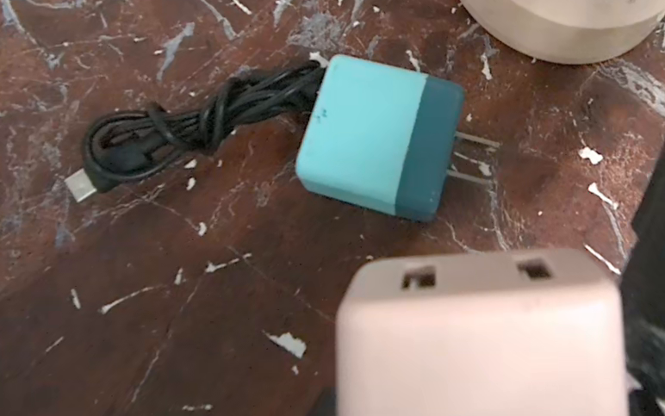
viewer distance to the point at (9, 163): 0.22 m
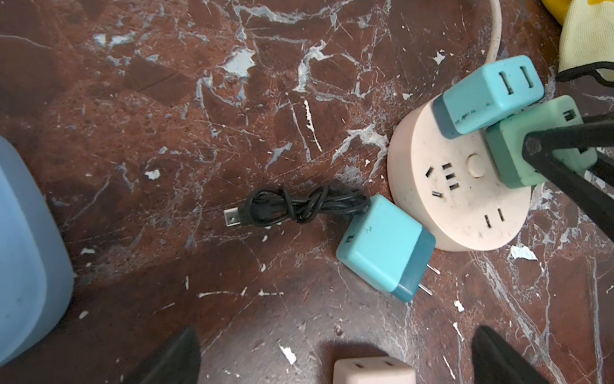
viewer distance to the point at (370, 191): 0.20 m
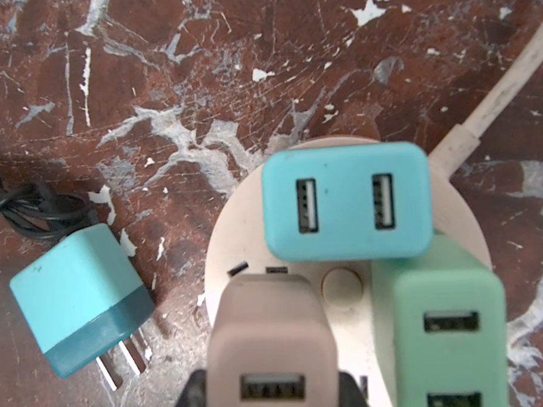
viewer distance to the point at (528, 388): 0.17 m
